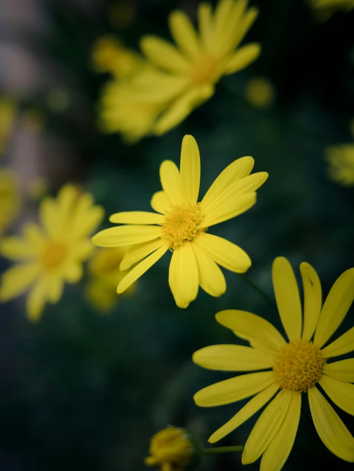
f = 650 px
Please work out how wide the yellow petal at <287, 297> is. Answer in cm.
0.7 cm
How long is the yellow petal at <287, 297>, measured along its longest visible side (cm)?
2.3 cm
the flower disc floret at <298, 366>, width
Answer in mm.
14 mm
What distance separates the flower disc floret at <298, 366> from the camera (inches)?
6.6 in
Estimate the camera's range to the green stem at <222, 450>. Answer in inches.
6.5 in
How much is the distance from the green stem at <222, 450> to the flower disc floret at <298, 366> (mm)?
29 mm
